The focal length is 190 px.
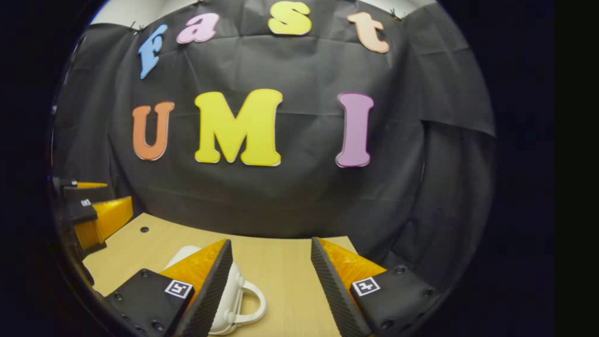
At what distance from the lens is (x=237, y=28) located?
621 mm

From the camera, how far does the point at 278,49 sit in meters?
0.661

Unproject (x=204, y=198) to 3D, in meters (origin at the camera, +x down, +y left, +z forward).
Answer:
(0.146, 0.411, 0.766)

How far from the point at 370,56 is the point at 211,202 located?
3.351ft

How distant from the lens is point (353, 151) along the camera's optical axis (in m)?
0.751

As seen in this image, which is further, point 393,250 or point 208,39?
point 393,250

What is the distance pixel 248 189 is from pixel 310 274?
45.1 cm

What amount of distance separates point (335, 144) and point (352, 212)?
34.3 centimetres

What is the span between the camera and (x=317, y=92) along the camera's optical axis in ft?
2.318

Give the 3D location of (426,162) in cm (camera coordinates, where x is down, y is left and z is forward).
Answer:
(-4.2, -65.5, 84.0)

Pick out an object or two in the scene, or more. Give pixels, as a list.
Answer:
- suitcase (241, 287)

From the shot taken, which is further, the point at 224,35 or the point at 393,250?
the point at 393,250

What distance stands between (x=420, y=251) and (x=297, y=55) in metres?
1.232

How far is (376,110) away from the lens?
0.735m

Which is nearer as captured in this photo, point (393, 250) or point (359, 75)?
point (359, 75)

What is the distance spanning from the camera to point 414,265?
82.3 centimetres

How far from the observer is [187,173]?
0.746 m

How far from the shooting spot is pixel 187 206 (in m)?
0.779
